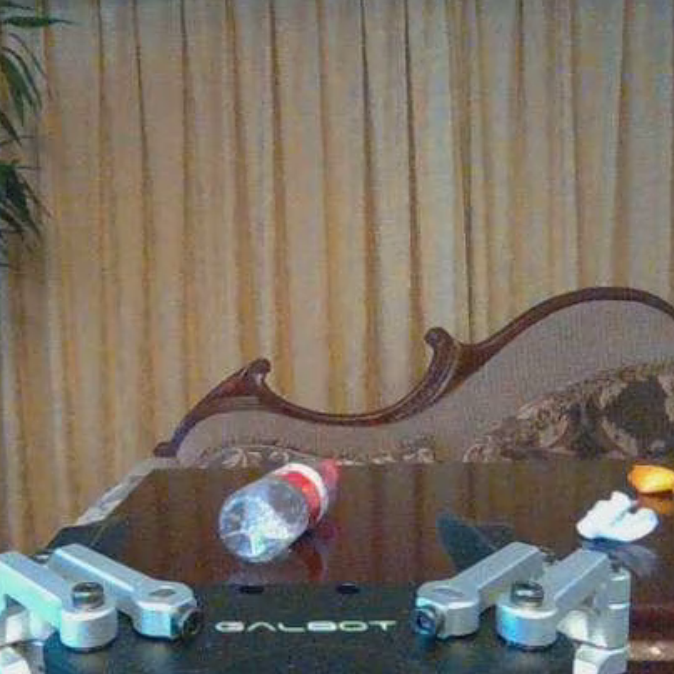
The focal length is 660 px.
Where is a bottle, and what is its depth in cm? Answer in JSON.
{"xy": [277, 509], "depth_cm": 56.2}
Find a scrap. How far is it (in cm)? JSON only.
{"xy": [616, 518], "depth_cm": 56.7}
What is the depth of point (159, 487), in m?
0.827
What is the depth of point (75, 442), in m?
2.684
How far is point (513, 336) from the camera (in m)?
2.043
